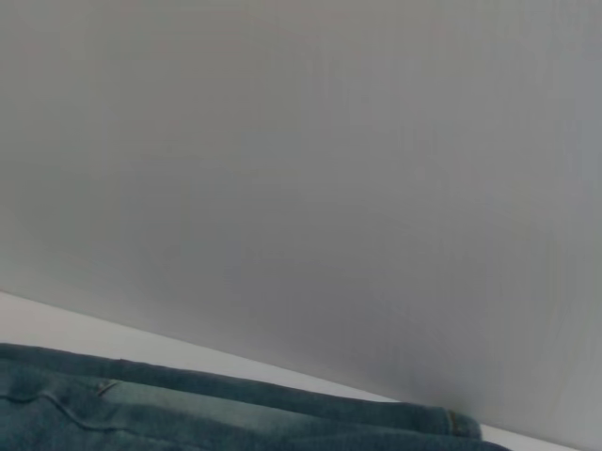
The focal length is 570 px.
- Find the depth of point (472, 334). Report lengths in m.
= 0.326
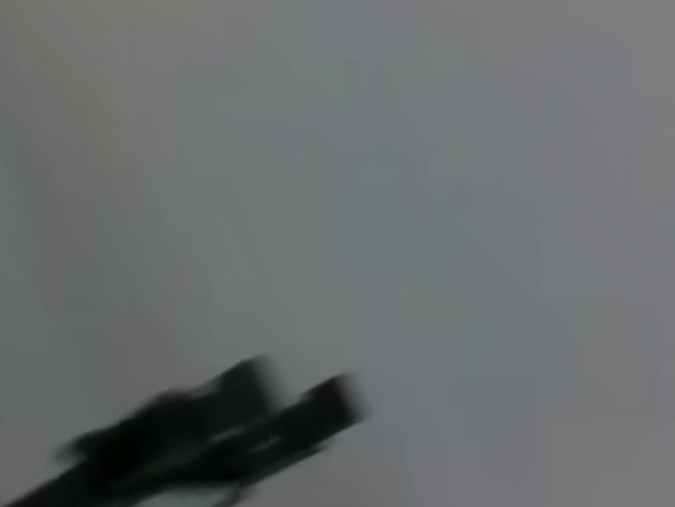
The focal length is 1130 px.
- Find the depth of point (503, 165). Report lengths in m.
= 0.630
